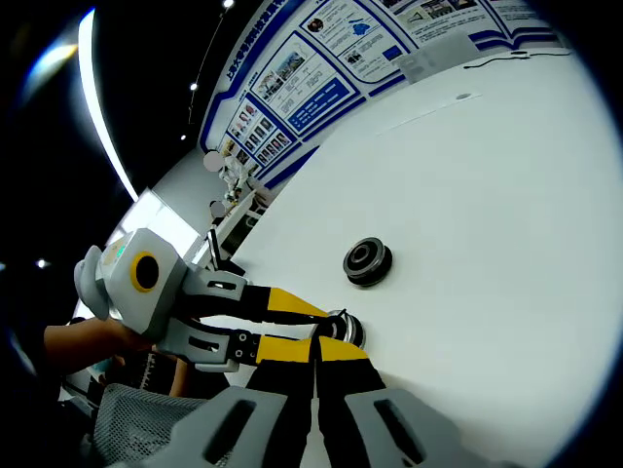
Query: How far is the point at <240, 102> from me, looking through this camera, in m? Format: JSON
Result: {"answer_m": 2.434}
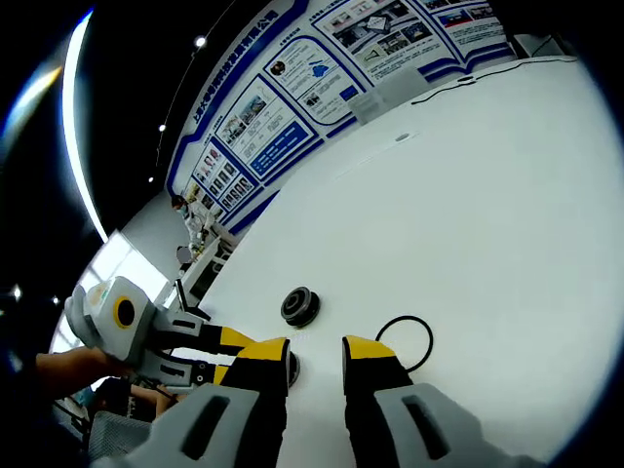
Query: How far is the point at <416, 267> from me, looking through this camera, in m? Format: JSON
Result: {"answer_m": 0.159}
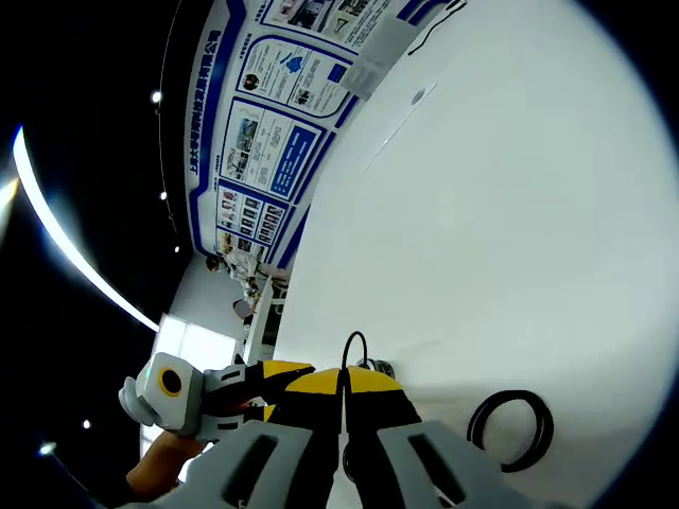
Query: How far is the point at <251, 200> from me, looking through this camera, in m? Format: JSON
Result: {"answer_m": 2.848}
